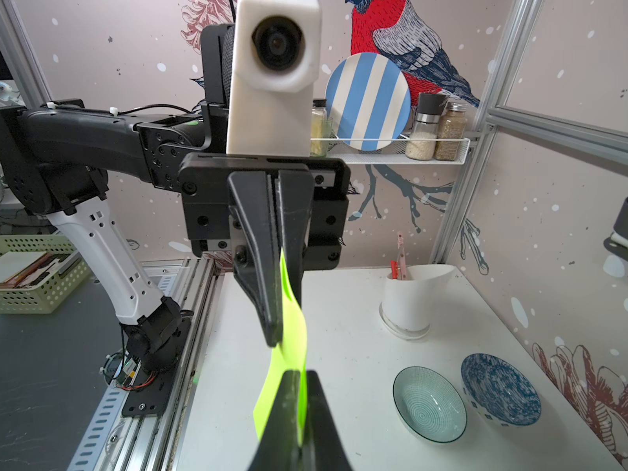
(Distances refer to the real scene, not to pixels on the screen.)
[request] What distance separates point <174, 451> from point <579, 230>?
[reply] 81.0 cm
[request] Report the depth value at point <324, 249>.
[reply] 18.0 cm
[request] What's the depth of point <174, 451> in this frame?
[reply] 42.0 cm
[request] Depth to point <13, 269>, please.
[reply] 65.5 cm
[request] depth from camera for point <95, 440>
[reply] 41.0 cm
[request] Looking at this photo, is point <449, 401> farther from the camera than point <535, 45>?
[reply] no
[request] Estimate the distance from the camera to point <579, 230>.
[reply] 53.1 cm
